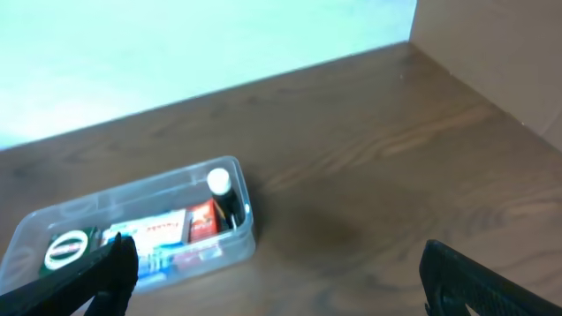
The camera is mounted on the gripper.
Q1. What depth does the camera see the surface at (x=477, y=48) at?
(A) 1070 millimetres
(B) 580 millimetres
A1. (B)

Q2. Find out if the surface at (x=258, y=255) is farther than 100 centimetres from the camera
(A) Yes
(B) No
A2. (B)

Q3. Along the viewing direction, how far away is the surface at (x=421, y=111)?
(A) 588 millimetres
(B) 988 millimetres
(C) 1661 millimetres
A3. (A)

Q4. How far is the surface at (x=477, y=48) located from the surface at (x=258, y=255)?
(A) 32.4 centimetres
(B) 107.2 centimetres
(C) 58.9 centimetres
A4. (C)

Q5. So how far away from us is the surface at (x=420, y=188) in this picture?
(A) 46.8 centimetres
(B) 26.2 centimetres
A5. (A)

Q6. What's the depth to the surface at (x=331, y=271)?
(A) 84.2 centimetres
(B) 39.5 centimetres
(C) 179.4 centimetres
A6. (B)

